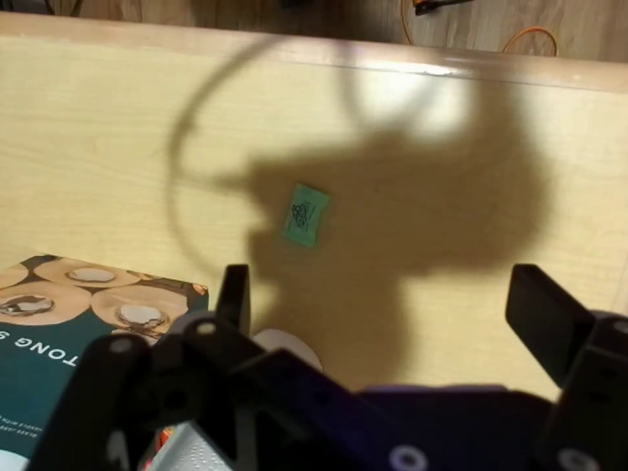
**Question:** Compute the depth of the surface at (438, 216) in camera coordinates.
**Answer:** ~18.5 inches

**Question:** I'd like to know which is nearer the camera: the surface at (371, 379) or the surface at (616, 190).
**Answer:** The surface at (616, 190)

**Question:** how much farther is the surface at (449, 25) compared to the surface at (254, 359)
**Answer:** ~39.4 inches

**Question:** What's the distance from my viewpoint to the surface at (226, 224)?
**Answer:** ~19.9 inches

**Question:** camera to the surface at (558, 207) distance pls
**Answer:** ~17.7 inches

